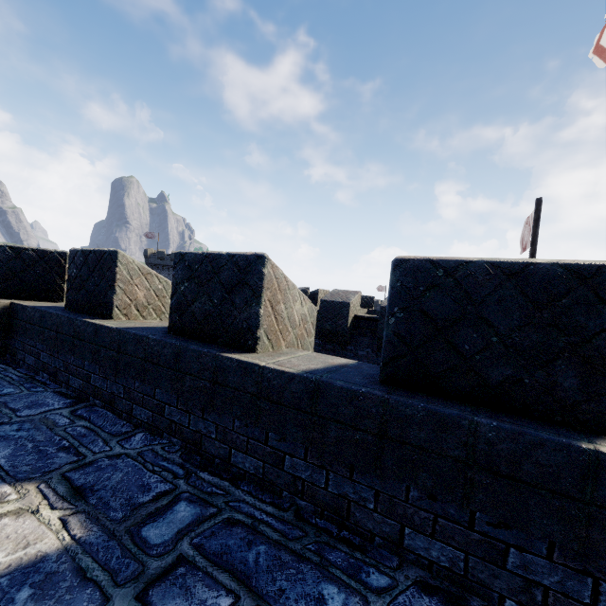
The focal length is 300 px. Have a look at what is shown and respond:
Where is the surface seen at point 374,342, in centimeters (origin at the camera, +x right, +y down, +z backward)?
(286, 157, -1213)

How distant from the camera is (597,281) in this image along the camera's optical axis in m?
1.74

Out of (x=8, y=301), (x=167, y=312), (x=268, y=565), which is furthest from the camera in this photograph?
(x=8, y=301)

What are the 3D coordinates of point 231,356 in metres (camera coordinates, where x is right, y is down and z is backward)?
(-0.65, 0.48, -2.74)

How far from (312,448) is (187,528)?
38.9 inches

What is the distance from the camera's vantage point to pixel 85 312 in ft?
14.7

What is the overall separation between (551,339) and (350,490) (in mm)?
1635

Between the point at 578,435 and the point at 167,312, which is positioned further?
the point at 167,312

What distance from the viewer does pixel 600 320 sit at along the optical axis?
172cm

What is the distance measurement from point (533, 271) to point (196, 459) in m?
3.11

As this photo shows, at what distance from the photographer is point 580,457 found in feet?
5.06

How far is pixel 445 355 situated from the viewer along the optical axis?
2.11m

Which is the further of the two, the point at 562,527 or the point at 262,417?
the point at 262,417

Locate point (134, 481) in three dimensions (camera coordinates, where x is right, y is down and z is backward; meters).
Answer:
(-1.37, 1.45, -2.46)

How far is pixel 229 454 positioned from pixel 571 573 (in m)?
2.34

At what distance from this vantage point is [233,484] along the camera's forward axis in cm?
255

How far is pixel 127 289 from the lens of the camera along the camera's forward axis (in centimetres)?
430

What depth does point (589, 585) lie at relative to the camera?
1523 millimetres

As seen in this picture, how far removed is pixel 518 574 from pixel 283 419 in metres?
1.64

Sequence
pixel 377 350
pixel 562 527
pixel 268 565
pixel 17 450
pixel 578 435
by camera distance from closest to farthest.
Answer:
1. pixel 562 527
2. pixel 578 435
3. pixel 268 565
4. pixel 17 450
5. pixel 377 350

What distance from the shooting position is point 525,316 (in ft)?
6.22

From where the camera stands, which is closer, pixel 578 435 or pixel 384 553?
pixel 578 435

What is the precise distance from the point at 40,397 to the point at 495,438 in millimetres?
4977
